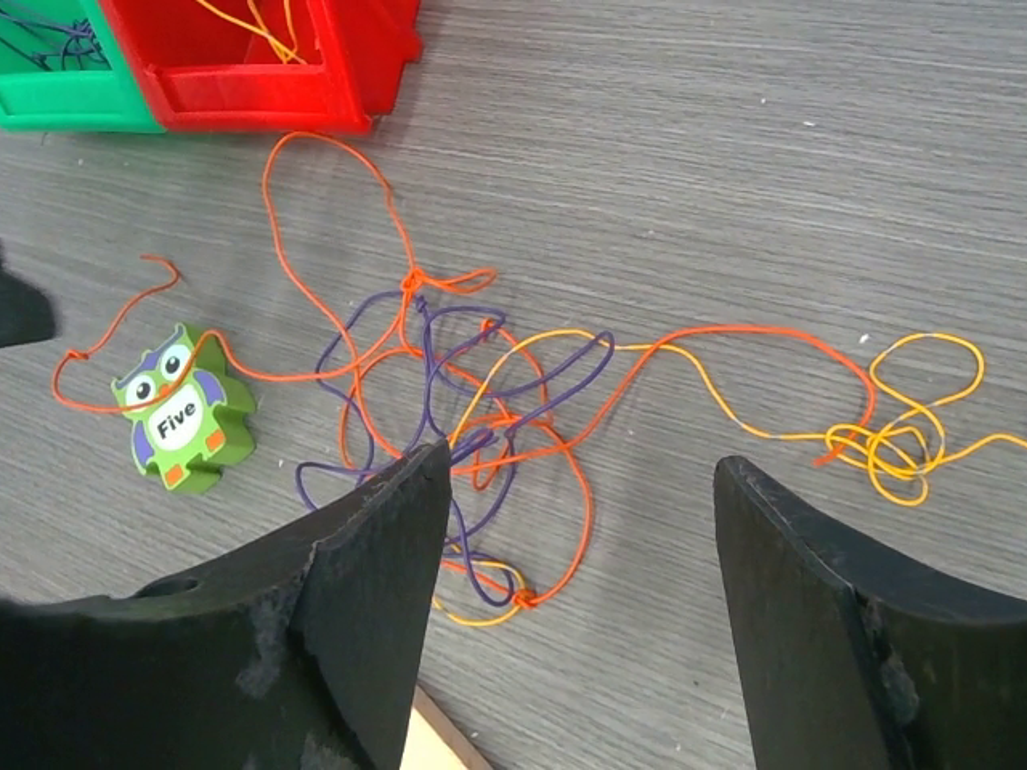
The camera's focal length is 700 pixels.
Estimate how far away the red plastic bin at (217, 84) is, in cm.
31.8
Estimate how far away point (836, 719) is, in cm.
7.6
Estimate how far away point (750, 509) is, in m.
0.116
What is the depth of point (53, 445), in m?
0.352
